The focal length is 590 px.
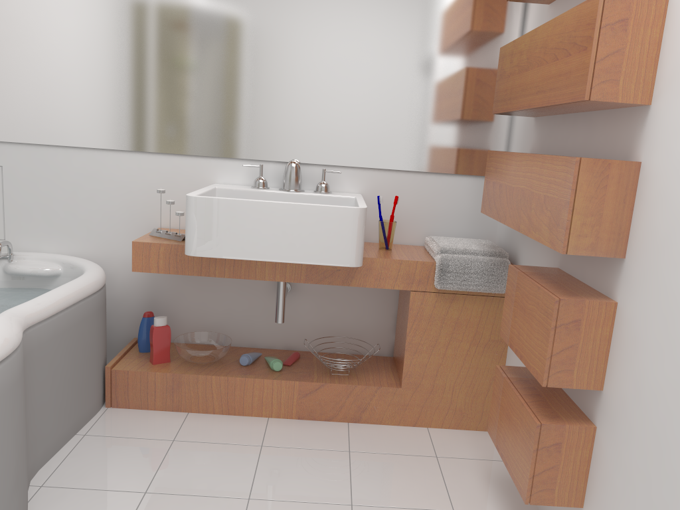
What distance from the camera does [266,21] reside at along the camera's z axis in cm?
248

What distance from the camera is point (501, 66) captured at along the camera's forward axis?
2.18m

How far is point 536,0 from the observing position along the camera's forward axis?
7.04 ft

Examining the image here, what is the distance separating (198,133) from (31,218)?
2.80 feet

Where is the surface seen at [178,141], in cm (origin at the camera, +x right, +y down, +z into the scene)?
(-70, -50, 257)

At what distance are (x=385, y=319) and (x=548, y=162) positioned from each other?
130cm

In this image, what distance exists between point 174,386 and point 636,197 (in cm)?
184

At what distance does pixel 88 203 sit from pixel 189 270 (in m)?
0.68

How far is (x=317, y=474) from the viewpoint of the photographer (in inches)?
81.4

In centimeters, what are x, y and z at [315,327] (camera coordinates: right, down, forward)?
(-11, 34, 275)

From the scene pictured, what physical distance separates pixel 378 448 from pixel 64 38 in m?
2.13

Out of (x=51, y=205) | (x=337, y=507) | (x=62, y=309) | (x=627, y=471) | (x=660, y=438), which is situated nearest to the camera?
(x=660, y=438)

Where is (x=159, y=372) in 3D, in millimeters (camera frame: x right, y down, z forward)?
(-740, 481, 2416)

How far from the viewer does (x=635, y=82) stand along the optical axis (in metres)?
1.42

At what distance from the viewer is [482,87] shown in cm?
254

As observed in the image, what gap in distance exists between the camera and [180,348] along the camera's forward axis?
8.08ft

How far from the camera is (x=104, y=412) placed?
7.86ft

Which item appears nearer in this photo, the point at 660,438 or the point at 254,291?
the point at 660,438

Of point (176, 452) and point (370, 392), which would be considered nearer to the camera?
point (176, 452)

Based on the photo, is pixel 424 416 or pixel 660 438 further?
pixel 424 416

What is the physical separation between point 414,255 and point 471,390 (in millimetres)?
605

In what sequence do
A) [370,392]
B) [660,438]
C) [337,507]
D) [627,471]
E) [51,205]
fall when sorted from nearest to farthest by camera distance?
[660,438] → [627,471] → [337,507] → [370,392] → [51,205]

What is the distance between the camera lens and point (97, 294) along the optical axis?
2310 millimetres
